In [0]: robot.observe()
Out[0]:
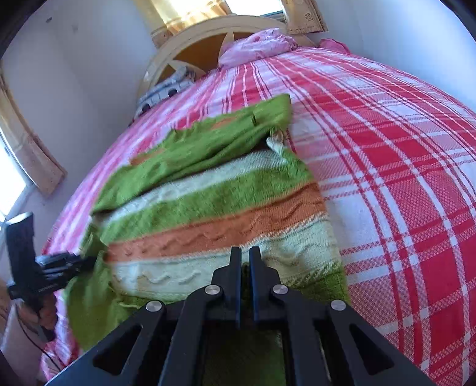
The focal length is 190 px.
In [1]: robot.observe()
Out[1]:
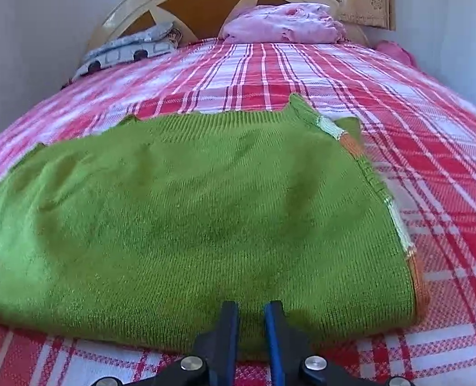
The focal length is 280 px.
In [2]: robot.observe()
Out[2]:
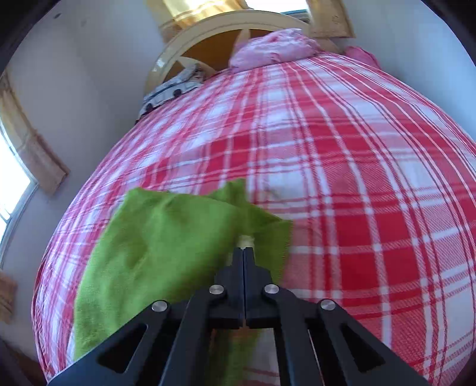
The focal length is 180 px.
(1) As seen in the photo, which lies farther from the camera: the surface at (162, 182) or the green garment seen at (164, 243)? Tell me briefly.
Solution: Looks like the surface at (162, 182).
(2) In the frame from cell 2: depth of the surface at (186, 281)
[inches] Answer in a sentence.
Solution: The surface at (186, 281) sits about 4.6 inches away.
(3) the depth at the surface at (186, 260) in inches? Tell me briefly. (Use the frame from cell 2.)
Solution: 5.0 inches, roughly.
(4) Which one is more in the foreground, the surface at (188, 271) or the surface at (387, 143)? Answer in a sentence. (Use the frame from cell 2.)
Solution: Pretty sure it's the surface at (188, 271).
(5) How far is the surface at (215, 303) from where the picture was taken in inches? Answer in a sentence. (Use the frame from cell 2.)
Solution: Its depth is about 2.7 inches.
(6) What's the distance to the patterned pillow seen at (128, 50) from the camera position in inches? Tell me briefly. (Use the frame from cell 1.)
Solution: 48.6 inches, roughly.
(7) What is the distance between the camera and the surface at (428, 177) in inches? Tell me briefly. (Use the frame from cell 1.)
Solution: Maybe 7.9 inches.
